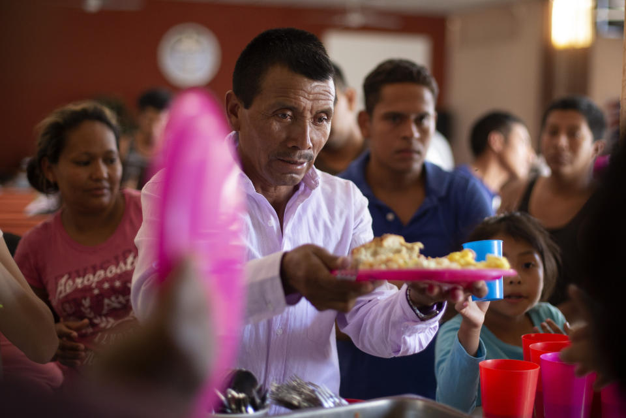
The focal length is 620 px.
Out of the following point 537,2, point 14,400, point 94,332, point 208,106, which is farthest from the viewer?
point 537,2

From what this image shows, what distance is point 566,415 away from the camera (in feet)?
3.78

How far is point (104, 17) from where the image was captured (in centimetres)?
906

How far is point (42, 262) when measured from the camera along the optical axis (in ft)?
6.55

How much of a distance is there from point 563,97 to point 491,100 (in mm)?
6939

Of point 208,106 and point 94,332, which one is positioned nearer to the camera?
point 208,106

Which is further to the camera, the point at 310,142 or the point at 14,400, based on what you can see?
the point at 310,142

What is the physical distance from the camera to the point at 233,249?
779 mm

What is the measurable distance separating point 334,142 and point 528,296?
140cm

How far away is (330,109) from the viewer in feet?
4.73

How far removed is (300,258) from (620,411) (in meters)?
0.61

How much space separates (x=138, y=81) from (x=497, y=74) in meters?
5.47

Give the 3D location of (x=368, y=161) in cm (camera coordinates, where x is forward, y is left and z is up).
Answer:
(241, -22, 18)

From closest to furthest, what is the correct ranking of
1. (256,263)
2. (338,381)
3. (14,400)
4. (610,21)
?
(14,400)
(256,263)
(338,381)
(610,21)

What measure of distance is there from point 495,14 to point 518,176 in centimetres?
624

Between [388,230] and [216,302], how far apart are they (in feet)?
4.92

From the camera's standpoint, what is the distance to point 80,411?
65 centimetres

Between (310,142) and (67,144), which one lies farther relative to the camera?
(67,144)

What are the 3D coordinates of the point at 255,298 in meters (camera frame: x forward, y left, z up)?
(1.19, 0.11, -0.17)

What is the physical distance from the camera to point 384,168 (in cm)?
228

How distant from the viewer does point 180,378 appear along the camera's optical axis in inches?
27.3

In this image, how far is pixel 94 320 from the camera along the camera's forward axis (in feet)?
6.29

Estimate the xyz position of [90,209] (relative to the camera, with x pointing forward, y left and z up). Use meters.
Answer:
(2.07, 0.74, 0.00)
